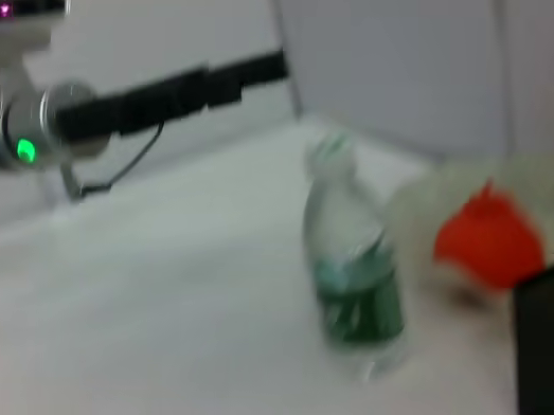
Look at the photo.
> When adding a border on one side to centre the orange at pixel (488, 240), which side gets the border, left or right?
right
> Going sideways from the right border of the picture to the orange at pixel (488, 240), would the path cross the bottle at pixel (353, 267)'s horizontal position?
no
